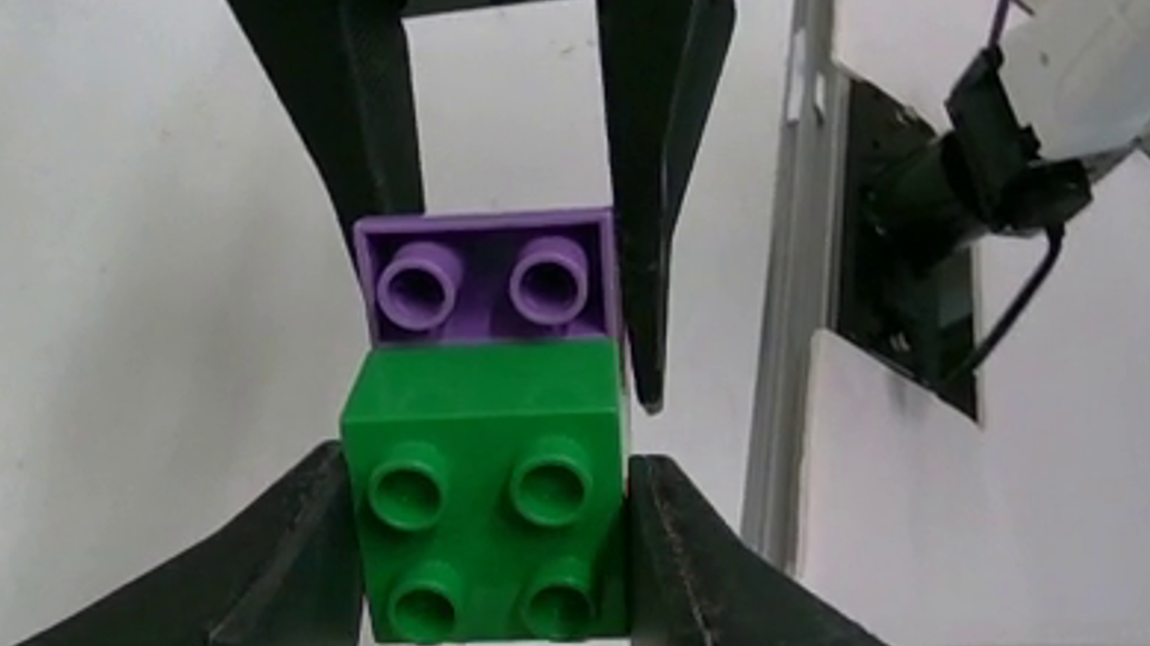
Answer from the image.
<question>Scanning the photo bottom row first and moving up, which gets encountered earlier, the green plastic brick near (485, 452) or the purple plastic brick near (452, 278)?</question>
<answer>the green plastic brick</answer>
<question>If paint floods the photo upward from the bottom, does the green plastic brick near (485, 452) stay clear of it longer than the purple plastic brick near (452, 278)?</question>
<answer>no</answer>
